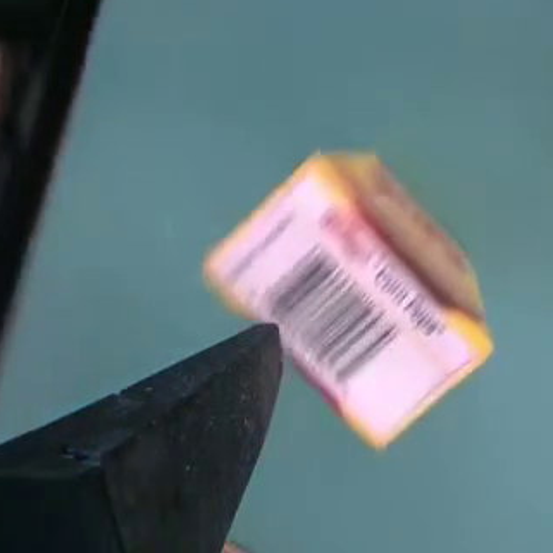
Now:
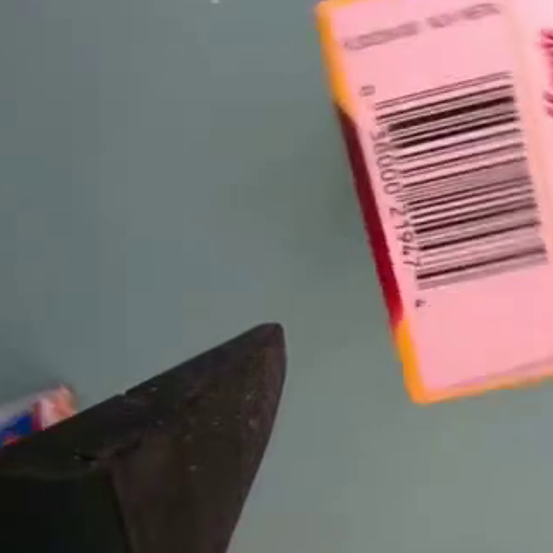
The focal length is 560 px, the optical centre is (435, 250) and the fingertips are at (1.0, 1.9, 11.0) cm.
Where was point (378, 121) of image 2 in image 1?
[268, 305]
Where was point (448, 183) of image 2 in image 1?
[322, 320]
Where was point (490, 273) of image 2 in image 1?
[373, 356]
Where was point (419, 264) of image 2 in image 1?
[334, 368]
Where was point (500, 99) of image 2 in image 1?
[322, 260]
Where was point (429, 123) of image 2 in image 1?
[295, 292]
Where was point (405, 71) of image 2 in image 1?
[267, 273]
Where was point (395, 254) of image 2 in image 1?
[319, 370]
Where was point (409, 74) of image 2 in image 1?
[269, 274]
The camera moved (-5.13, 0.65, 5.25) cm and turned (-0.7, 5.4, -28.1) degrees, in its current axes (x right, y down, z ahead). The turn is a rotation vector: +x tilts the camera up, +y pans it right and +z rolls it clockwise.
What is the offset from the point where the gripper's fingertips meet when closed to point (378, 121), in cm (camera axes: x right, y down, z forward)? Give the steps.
Match in image 1: (268, 305)
Lens distortion: small
Without the rotation = (268, 305) rotated by (0.7, -5.4, 28.1) degrees = (206, 199)
Disparity in x = 206 - 378 = -172 px
Pixels from centre = 206 - 435 = -229 px
Depth = (focal length * move right - pixels from centre * move ahead) / disparity = (560 * (-5.13) - (-229) * 5.25) / (-172) = (-2872.8 - (-1202.25)) / (-172) = -1670.55 / (-172) = 9.7 cm
Right of the camera = (x - centre x) * depth / focal length = (378 - 435) * 9.7 / 560 = -1.0 cm
Down from the camera = (y - centre y) * depth / focal length = (121 - 250) * 9.7 / 560 = -2.2 cm
Offset = (right, down, depth) - fingertips = (-1.0, -2.2, 9.7) - (1.0, 1.9, 11.0) = (-2.0, -4.1, -1.3) cm
Is that point where the fingertips would close? no
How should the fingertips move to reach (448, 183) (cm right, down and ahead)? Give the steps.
Match in image 1: (322, 320)
Lens distortion: small
Without the rotation = (322, 320) rotated by (0.7, -5.4, 28.1) degrees = (249, 239)
Disparity in x = 249 - 448 = -199 px
Pixels from centre = 249 - 435 = -186 px
Depth = (focal length * move right - pixels from centre * move ahead) / disparity = (560 * (-5.13) - (-186) * 5.25) / (-199) = (-2872.8 - (-976.5)) / (-199) = -1896.3 / (-199) = 9.5 cm
Right of the camera = (x - centre x) * depth / focal length = (448 - 435) * 9.5 / 560 = 0.2 cm
Down from the camera = (y - centre y) * depth / focal length = (183 - 250) * 9.5 / 560 = -1.1 cm
Offset = (right, down, depth) - fingertips = (0.2, -1.1, 9.5) - (1.0, 1.9, 11.0) = (-0.8, -3.0, -1.5) cm
Is that point where the fingertips would close? no
